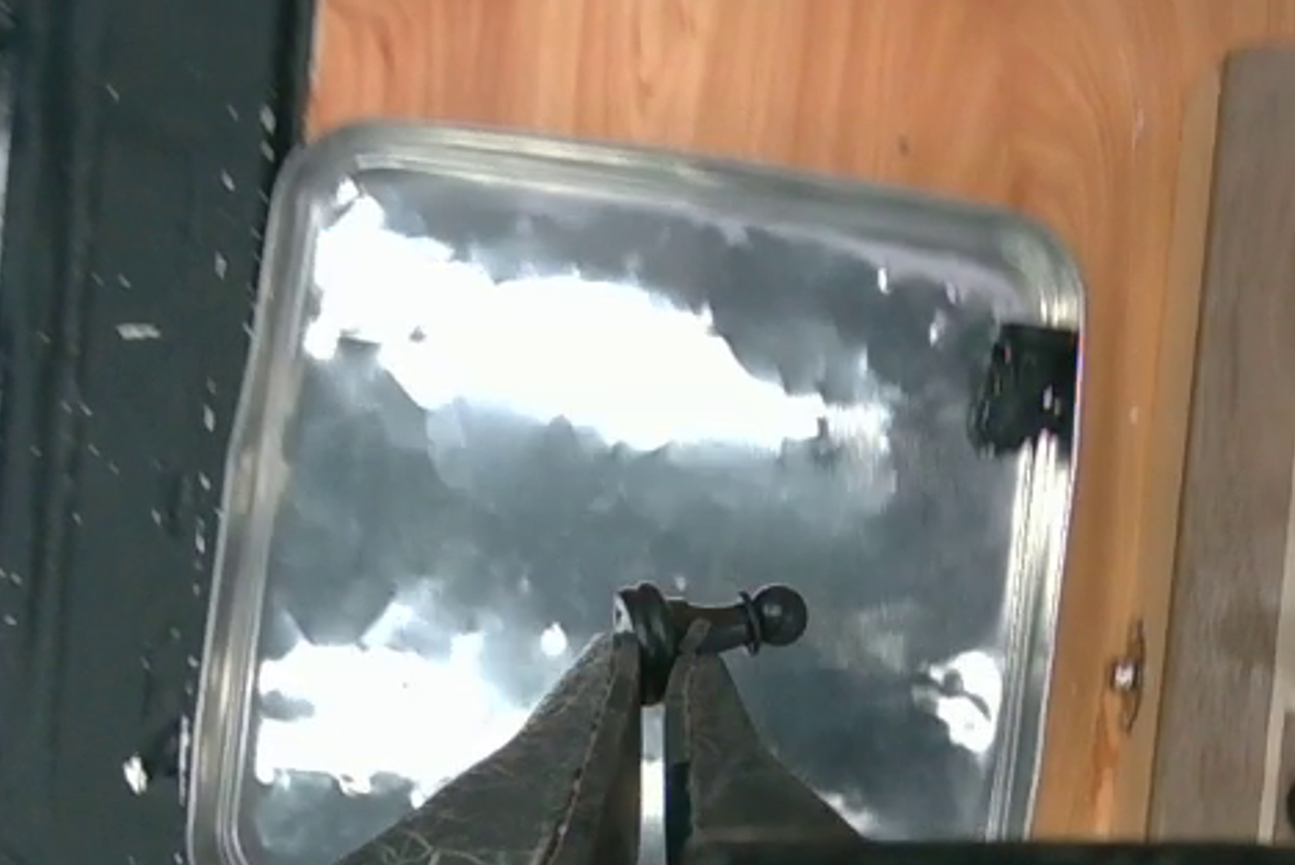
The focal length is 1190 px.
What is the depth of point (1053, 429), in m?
0.272
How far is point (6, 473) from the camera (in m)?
0.280
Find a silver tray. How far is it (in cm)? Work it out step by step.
Pixel: (614, 377)
Endpoints: (227, 487), (1058, 583)
Size in the image = √((1058 − 227)² + (583 − 487)²) = 837 px
Real size ≈ 19.5 cm
Distance from the camera = focal length × real size ÷ size in the image = 1190 × 19.5 ÷ 837 = 27.7 cm
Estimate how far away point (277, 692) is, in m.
0.276
